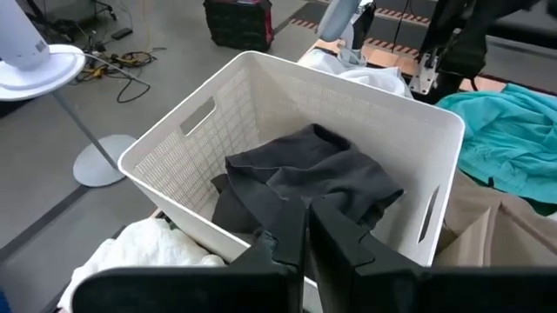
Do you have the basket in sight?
Yes

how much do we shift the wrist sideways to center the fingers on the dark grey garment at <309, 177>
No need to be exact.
3 cm right

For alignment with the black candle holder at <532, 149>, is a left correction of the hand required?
I don't see any black candle holder in this image.

